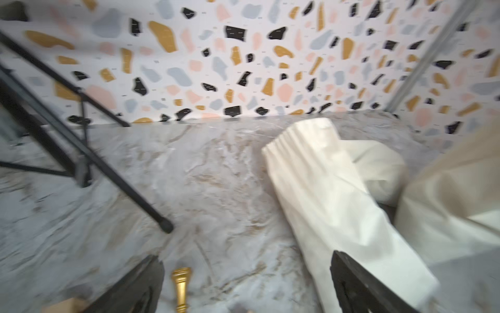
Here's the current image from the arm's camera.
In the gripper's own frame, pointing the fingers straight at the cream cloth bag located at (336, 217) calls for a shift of 13 cm to the right and 10 cm down.
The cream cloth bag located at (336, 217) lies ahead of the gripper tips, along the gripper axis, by 14 cm.
